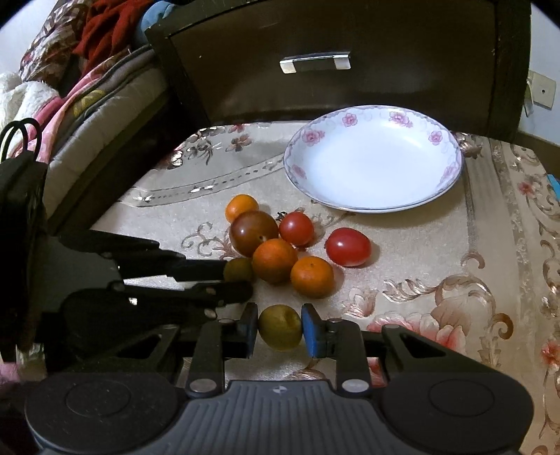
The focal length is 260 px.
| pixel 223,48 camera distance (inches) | 11.2 |
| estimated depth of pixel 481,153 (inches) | 9.0 |
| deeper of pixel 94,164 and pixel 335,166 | pixel 94,164 |
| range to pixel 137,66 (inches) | 12.5 |
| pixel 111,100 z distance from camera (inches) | 11.7 |
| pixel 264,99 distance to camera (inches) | 13.6 |
